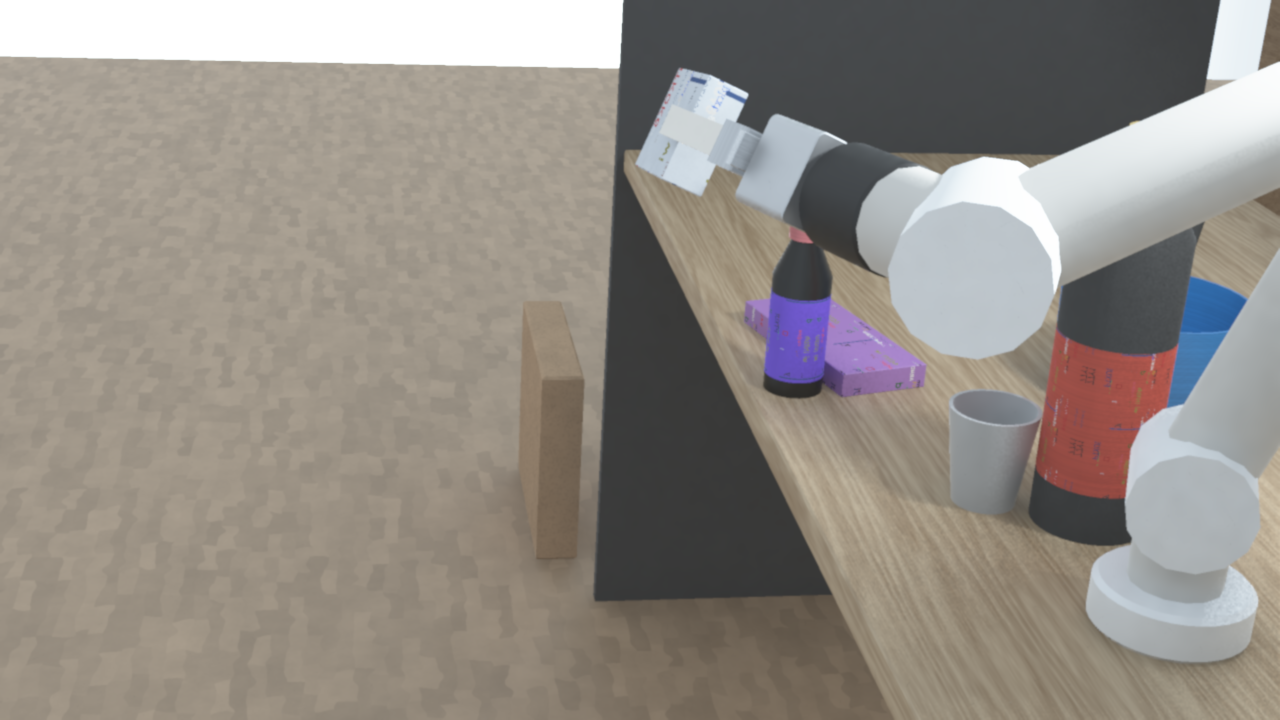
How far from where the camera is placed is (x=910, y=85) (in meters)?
2.301

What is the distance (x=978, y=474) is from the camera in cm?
133.5

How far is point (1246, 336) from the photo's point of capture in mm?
1103

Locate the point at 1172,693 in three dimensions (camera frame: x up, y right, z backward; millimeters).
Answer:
(-215, 343, -1125)

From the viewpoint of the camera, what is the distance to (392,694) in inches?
89.72

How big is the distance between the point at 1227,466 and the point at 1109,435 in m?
0.171

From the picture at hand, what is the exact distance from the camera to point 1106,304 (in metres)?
1.245

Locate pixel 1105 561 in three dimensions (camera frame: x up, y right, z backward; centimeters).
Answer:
(-14.0, 32.3, -121.4)

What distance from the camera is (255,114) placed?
495.8cm

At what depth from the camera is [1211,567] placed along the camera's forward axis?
1.136 meters

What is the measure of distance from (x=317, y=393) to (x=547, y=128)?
1.984m

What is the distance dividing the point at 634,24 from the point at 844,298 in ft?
1.967

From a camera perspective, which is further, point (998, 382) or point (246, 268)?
point (246, 268)

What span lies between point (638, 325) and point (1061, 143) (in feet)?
2.043

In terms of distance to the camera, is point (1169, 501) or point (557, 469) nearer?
point (1169, 501)

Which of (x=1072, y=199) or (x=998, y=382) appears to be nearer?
(x=1072, y=199)

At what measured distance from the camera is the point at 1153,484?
3.700 ft

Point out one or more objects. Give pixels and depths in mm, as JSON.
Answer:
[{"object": "bottle", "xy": [798, 320], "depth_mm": 1513}]
